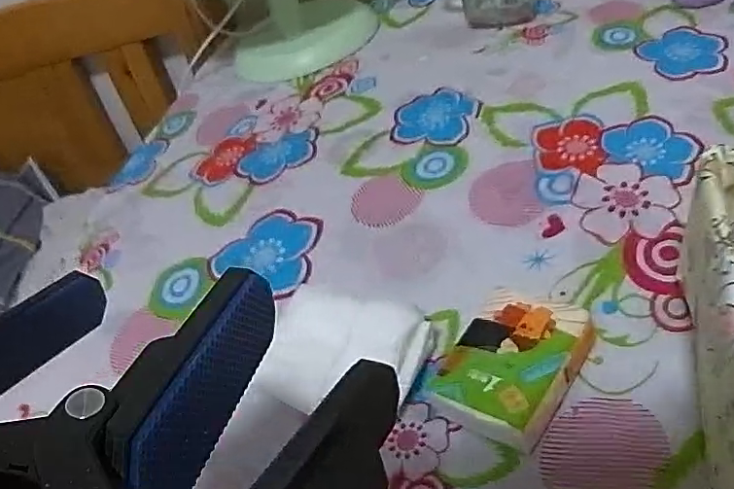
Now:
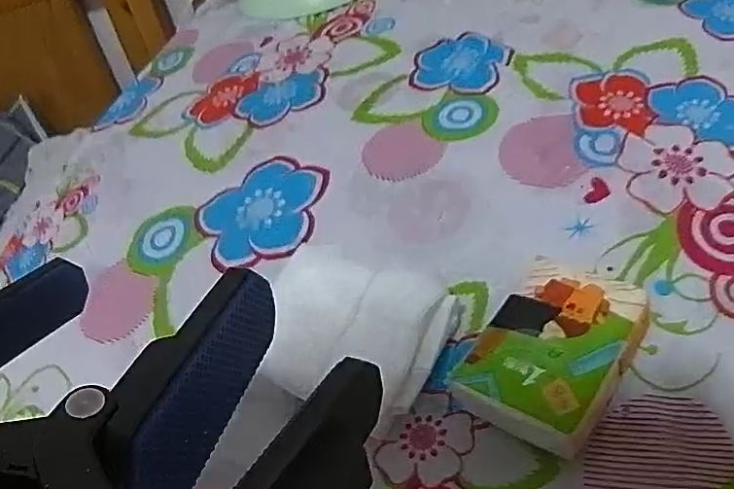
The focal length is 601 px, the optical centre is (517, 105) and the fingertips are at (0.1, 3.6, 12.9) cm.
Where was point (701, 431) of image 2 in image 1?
[640, 426]
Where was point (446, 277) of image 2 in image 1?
[423, 307]
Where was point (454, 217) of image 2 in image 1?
[430, 256]
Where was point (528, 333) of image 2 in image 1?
[487, 350]
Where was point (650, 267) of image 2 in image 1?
[598, 291]
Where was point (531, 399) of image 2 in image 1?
[490, 402]
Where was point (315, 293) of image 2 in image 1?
[313, 325]
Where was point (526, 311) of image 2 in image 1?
[486, 331]
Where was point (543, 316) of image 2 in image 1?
[501, 335]
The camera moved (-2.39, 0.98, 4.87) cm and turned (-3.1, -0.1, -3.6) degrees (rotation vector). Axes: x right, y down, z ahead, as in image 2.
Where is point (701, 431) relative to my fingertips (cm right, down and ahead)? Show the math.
Match in image 1: (640, 426)
Lens distortion: too large to triangulate
Depth by eye ≈ 20.0 cm
Right of the camera ≈ 7.1 cm
Down from the camera ≈ 12.6 cm
From the fingertips = (right, down, depth) - fingertips = (7.1, 12.6, 20.0) - (0.1, 3.6, 12.9) = (7.0, 9.0, 7.1) cm
Would the fingertips close on that exact spot? no
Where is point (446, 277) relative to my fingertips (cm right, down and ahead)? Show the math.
Match in image 1: (423, 307)
Lens distortion: too large to triangulate
Depth by eye ≈ 27.9 cm
Right of the camera ≈ -3.4 cm
Down from the camera ≈ 8.3 cm
From the fingertips = (right, down, depth) - fingertips = (-3.4, 8.3, 27.9) - (0.1, 3.6, 12.9) = (-3.5, 4.7, 15.0) cm
Would the fingertips close on that exact spot? no
